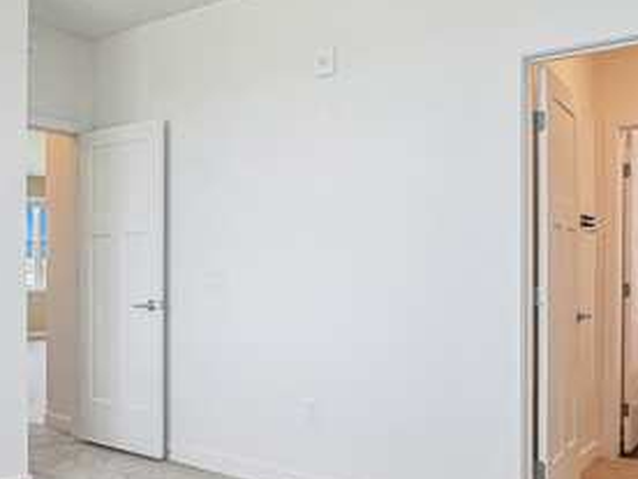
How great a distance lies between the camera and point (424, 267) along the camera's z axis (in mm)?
3551

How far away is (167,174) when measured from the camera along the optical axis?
4.55m

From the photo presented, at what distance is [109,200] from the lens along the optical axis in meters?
4.70

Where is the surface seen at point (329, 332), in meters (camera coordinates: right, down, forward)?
(0.04, 0.49, 3.85)

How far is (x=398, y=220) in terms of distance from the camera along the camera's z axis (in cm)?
365

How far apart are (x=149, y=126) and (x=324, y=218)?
1.38m

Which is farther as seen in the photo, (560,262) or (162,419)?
(162,419)

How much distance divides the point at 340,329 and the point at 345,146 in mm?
936

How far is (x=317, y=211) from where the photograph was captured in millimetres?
3929

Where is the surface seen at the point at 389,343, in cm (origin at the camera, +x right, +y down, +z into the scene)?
(33, 52, 365)

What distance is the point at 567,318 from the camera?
3842 mm

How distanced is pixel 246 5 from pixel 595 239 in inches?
99.5

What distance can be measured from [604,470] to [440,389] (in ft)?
5.48

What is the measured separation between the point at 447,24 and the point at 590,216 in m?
1.69

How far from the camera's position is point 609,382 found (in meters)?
4.89

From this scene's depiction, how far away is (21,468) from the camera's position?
11.8 feet

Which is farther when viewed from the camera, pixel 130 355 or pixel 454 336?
pixel 130 355

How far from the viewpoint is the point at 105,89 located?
4.94 m

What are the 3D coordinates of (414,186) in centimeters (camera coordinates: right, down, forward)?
(43, -24, 360)

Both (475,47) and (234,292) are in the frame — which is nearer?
(475,47)

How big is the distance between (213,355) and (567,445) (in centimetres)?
195
